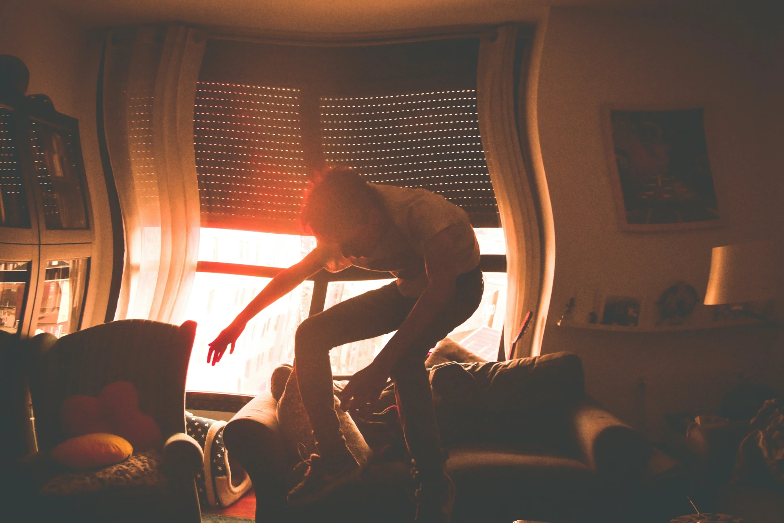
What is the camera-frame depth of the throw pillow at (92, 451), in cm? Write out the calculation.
Edges: (53, 459), (130, 444)
Actual size across the line of sight ≈ 29.0 cm
Size in pixels = √((130 - 53)² + (459 - 444)²) = 78 px
Focal length ≈ 470 px
Depth = focal length × actual size / size in pixels = 470 × 29.0 / 78 = 174.7 cm
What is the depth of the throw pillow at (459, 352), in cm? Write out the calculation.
Edges: (424, 365), (484, 359)
Actual size across the line of sight ≈ 34.8 cm
Size in pixels = √((484 - 424)² + (365 - 359)²) = 60 px
Depth = focal length × actual size / size in pixels = 470 × 34.8 / 60 = 272.6 cm
